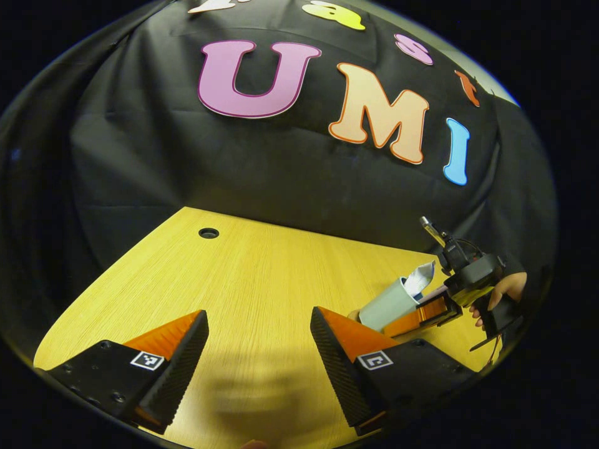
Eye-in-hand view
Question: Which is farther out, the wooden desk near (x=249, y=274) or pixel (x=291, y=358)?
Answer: It's the wooden desk near (x=249, y=274).

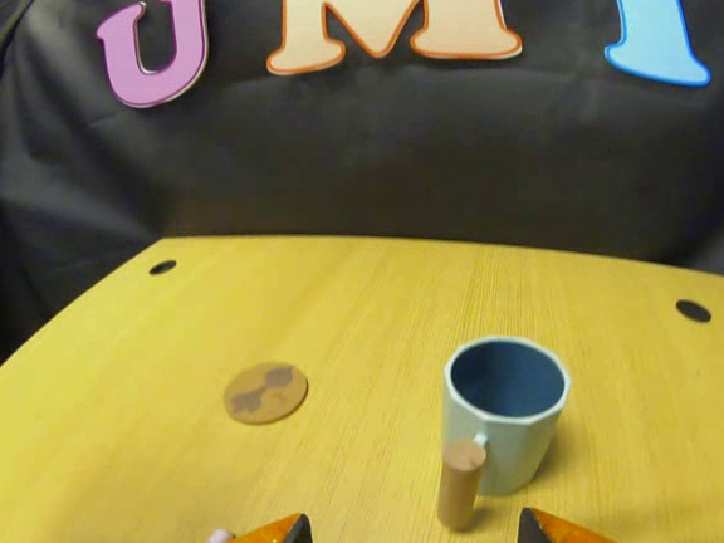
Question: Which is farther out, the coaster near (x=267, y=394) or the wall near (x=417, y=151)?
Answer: It's the wall.

